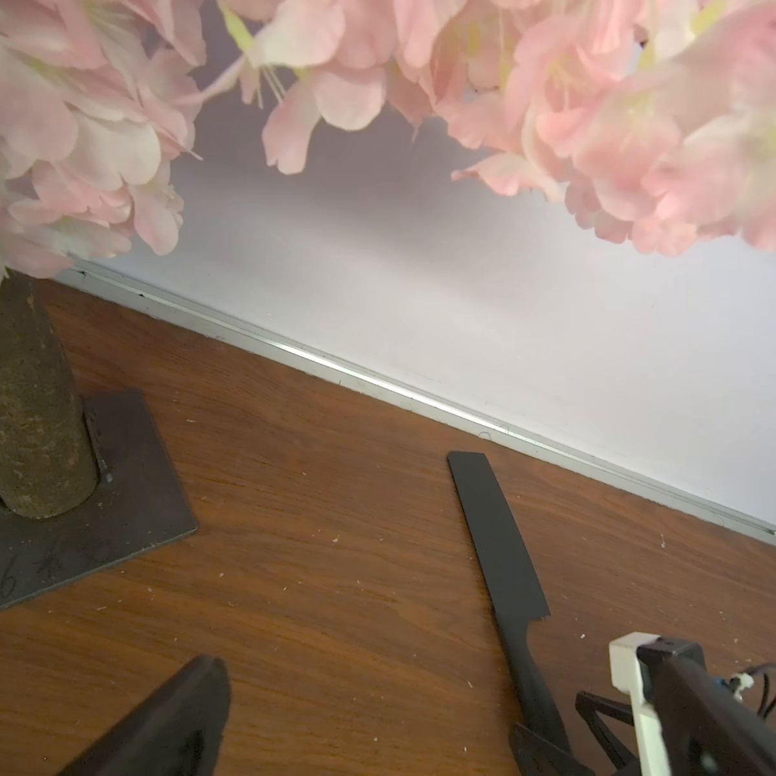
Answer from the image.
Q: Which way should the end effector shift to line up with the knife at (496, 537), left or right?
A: right
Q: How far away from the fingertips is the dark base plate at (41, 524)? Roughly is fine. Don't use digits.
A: thirteen inches
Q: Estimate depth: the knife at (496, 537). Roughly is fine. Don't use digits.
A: seventeen inches
